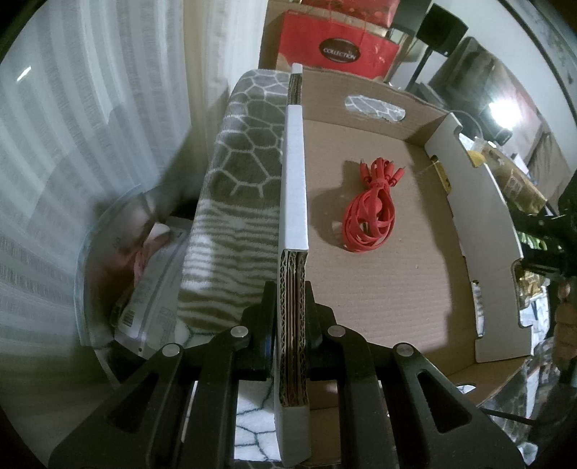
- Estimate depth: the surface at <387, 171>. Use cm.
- about 15.7 centimeters
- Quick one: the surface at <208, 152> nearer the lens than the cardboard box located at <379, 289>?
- nope
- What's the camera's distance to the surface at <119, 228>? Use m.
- about 0.310 meters
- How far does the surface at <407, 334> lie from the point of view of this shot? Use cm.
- about 13.1 centimeters
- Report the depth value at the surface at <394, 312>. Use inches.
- about 5.4 inches
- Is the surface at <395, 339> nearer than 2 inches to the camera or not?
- nope
